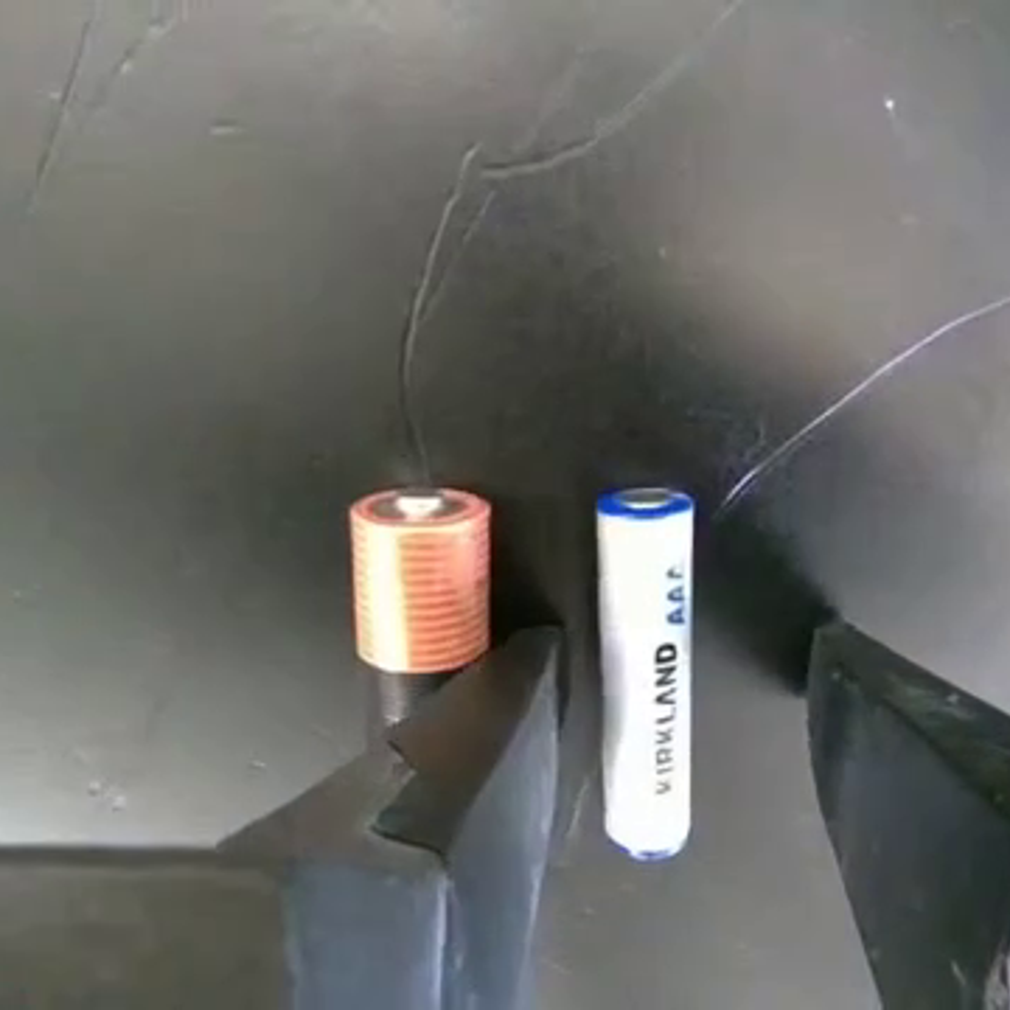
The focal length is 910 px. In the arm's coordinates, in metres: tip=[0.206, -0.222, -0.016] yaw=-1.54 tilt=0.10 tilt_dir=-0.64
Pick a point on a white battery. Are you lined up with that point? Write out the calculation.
White battery: pixel (643, 674)
Spot straight below the gripper: (673, 663)
Offset right in the image ≈ -0.006 m
Offset up in the image ≈ 0.005 m
Image right, in the arm's axes = (cos(yaw), sin(yaw)) = (cos(-1.54), sin(-1.54)) = (0.031, -1.000)
Image up, in the arm's axes = (-sin(yaw), cos(yaw)) = (1.000, 0.031)
Move = offset right × image right + offset up × image up = -0.006 × (0.031, -1.000) + 0.005 × (1.000, 0.031) = (0.005, 0.006) m
New position = tip + move = (0.206, -0.222) + (0.005, 0.006) = (0.211, -0.216) m
Distance to move = √(0.005² + 0.006²) = 0.008 m
Lined up (within 0.02 m)? 0.008 < 0.02, so yes
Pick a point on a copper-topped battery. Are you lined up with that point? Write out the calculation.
Copper-topped battery: pixel (425, 579)
Spot straight below the gripper: (673, 663)
Offset right in the image ≈ -0.027 m
Offset up in the image ≈ 0.017 m
Image right, in the arm's axes = (cos(yaw), sin(yaw)) = (cos(-1.54), sin(-1.54)) = (0.031, -1.000)
Image up, in the arm's axes = (-sin(yaw), cos(yaw)) = (1.000, 0.031)
Move = offset right × image right + offset up × image up = -0.027 × (0.031, -1.000) + 0.017 × (1.000, 0.031) = (0.016, 0.028) m
New position = tip + move = (0.206, -0.222) + (0.016, 0.028) = (0.222, -0.194) m
Distance to move = √(0.016² + 0.028²) = 0.032 m
Lined up (within 0.02 m)? 0.032 ≥ 0.02, so no
